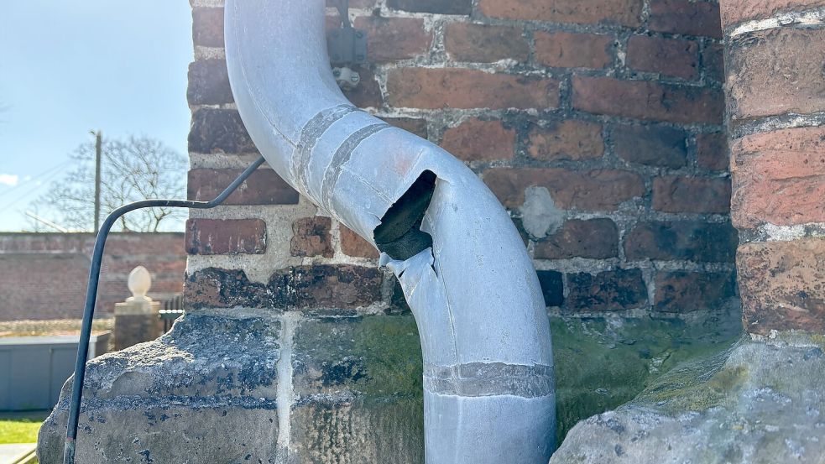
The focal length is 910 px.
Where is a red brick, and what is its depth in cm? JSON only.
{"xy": [469, 90], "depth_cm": 122.8}
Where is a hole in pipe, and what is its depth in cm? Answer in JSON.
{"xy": [407, 221], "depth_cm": 101.7}
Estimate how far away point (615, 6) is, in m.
1.262
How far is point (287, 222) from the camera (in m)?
1.205
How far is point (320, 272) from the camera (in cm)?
119.6
